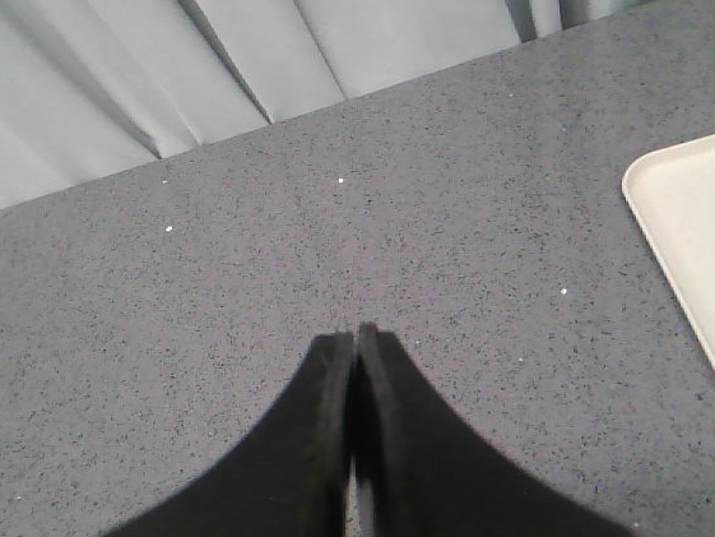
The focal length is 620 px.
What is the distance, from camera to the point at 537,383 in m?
0.424

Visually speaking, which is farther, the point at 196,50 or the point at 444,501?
the point at 196,50

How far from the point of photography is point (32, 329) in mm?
617

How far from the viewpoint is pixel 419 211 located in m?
0.546

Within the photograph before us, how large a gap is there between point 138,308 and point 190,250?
72 millimetres

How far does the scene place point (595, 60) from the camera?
58.4 centimetres

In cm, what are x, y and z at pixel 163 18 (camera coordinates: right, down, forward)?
(-17.9, -23.1, 56.8)

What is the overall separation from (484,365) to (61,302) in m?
0.425

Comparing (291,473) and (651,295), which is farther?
(651,295)

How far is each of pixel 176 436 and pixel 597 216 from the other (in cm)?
36.6

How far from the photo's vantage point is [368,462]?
3.75 inches

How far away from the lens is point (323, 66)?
2.086 feet

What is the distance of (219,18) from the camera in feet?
1.862

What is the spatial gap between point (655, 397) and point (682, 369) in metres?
0.026

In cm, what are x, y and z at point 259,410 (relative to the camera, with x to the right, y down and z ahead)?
(-7.4, 10.7, 48.2)

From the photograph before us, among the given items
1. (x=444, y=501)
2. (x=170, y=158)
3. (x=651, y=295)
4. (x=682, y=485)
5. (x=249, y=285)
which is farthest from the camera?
(x=170, y=158)

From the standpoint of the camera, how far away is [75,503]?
487 mm

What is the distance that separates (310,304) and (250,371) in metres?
0.073

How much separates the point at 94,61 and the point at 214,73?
4.58 inches

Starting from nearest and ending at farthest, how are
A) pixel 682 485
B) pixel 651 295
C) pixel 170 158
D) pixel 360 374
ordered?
pixel 360 374 → pixel 682 485 → pixel 651 295 → pixel 170 158

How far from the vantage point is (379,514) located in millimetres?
82

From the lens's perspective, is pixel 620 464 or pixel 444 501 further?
pixel 620 464

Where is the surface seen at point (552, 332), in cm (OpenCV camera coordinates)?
(13.6, 4.4, 44.2)
